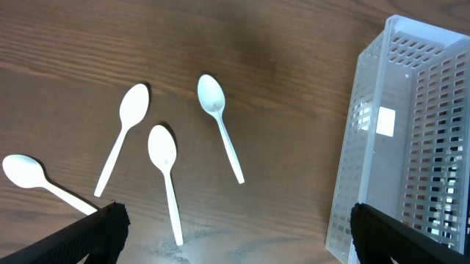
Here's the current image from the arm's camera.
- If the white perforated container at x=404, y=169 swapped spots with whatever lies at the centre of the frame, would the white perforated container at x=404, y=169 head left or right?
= left
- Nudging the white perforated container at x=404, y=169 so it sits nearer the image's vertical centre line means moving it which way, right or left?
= left
